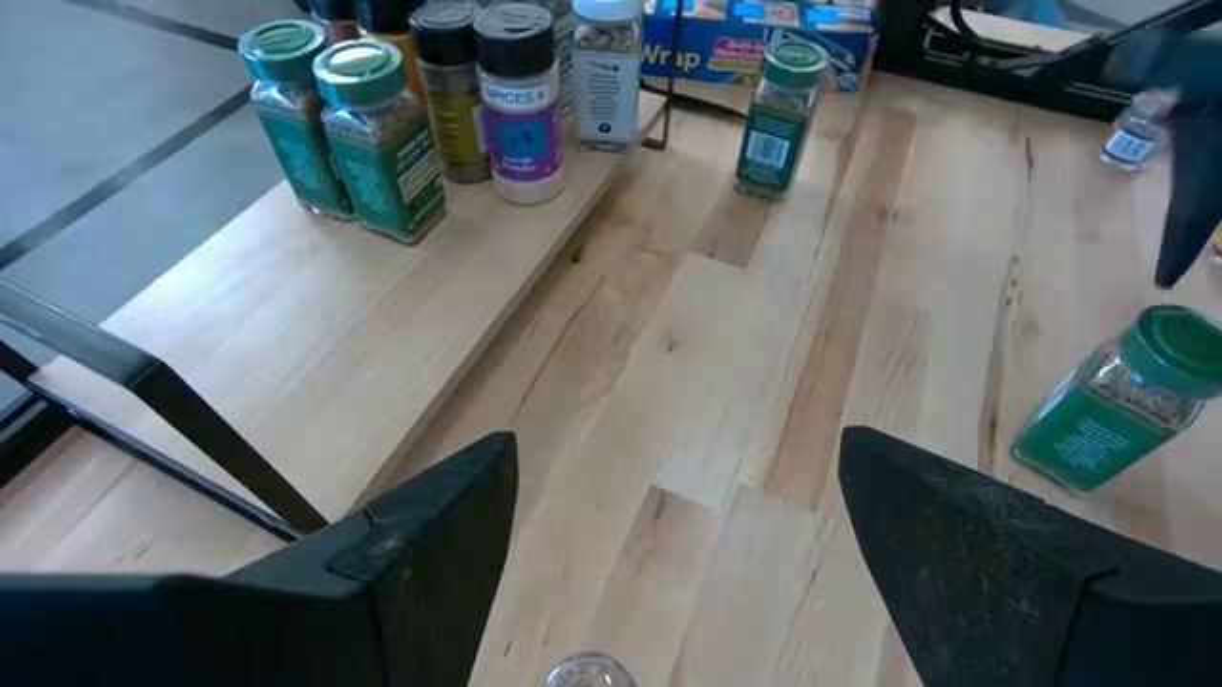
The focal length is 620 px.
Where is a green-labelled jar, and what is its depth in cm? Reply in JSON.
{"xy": [1131, 399], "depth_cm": 28.4}
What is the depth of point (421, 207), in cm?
37.5
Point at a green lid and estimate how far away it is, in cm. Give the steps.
Pixel: (358, 65)
Edges: (317, 79), (401, 65)
Size in the image = √((401 - 317)² + (79 - 65)²) = 85 px
True size ≈ 4.2 cm
Depth = focal length × true size / size in the image = 620 × 4.2 / 85 = 30.6 cm
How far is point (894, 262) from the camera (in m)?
0.45
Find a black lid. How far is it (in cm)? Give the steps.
Pixel: (516, 37)
Edges: (478, 40), (554, 40)
Size in the image = 554 - 478 = 76 px
True size ≈ 4.1 cm
Depth = focal length × true size / size in the image = 620 × 4.1 / 76 = 33.4 cm
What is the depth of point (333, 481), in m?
0.29
